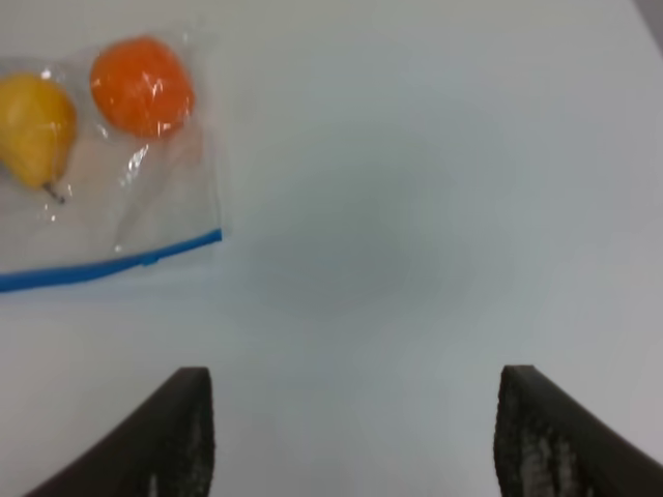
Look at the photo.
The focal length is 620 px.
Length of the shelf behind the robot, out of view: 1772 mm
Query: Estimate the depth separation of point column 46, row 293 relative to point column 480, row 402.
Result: Point column 46, row 293 is farther by 8.4 centimeters.
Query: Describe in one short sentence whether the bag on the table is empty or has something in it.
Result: The bag has a yellow item and an orange-red item in it.
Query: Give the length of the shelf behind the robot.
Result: 1772 mm
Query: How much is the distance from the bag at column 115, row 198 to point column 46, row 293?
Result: Around 8.5 centimeters.
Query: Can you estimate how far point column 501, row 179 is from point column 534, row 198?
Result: approx 2.6 centimeters
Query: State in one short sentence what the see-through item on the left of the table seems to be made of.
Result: It seems to be made of thin, clear plastic.
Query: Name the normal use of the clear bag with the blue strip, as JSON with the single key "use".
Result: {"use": "storing and carrying items such as food"}
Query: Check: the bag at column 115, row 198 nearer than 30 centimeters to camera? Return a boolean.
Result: False
